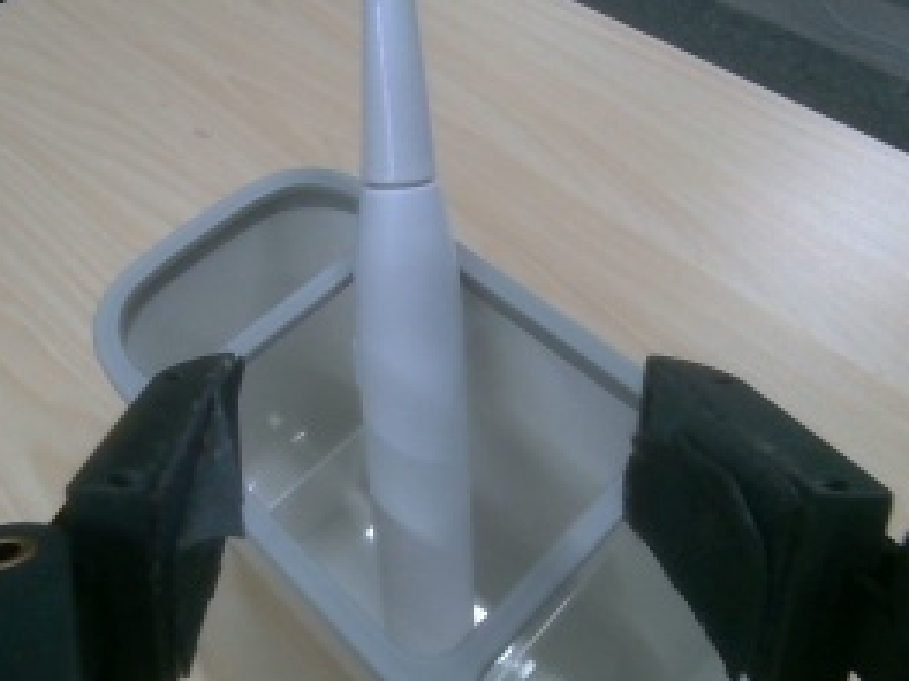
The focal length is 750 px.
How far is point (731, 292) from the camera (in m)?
0.296
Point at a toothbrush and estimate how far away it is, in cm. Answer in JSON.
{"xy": [406, 357], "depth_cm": 15.9}
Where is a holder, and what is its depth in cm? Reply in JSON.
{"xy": [209, 267], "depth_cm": 18.3}
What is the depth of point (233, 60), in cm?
39.3
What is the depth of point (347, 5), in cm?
41.4
